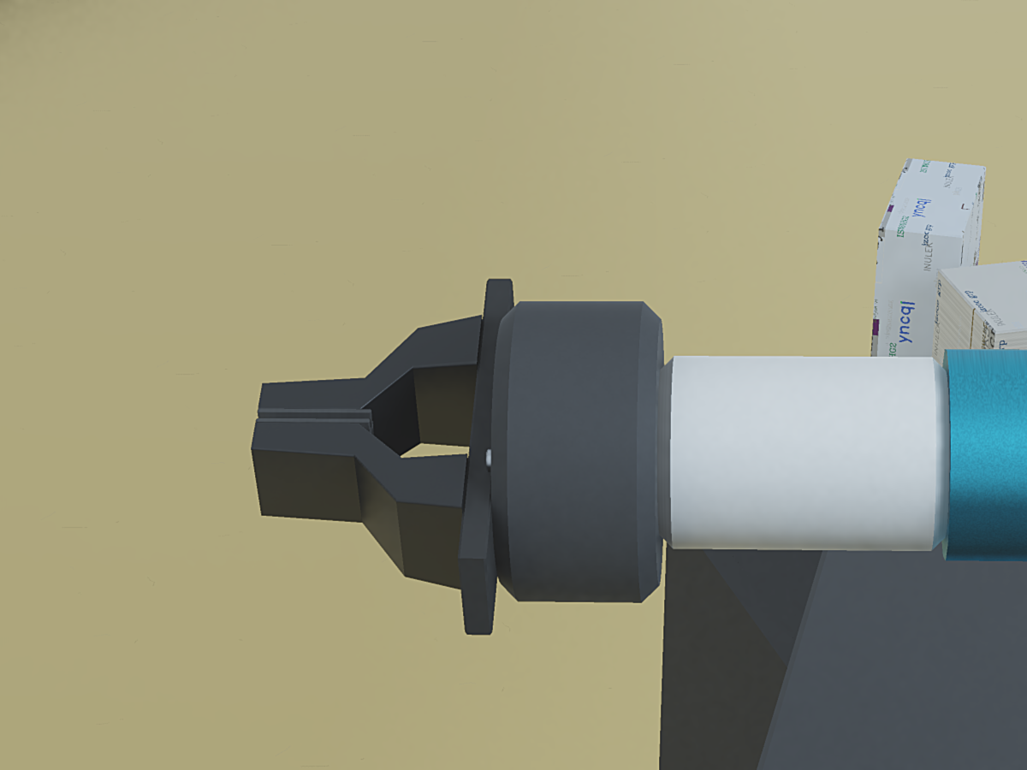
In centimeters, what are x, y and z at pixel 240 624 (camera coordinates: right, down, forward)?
(-22.8, 20.0, 266.3)

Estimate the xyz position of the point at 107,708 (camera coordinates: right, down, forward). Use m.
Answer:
(-0.324, 0.259, 2.546)

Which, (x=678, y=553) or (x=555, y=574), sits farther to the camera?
(x=678, y=553)

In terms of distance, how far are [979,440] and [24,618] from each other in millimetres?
2066

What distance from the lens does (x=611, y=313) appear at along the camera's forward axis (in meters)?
0.691

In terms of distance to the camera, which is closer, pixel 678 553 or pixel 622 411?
pixel 622 411

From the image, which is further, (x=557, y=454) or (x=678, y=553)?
(x=678, y=553)

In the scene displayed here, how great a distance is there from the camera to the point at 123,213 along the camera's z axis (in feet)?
11.232

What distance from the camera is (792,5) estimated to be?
4019 millimetres

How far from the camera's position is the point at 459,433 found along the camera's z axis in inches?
28.48

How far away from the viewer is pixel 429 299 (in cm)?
323.6

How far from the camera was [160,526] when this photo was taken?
9.225ft

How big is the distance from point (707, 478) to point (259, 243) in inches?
106.17

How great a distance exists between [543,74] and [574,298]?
62.8 centimetres

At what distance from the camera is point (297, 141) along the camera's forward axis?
3.607 meters

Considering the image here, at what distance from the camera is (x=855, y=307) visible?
322.5 cm

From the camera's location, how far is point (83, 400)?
3028mm

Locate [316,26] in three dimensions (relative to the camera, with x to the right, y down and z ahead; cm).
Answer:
(-24.4, -44.2, 393.8)

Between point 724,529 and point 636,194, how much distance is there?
2801 mm

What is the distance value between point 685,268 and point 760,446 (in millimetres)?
2633

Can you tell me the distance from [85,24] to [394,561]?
10.882 feet
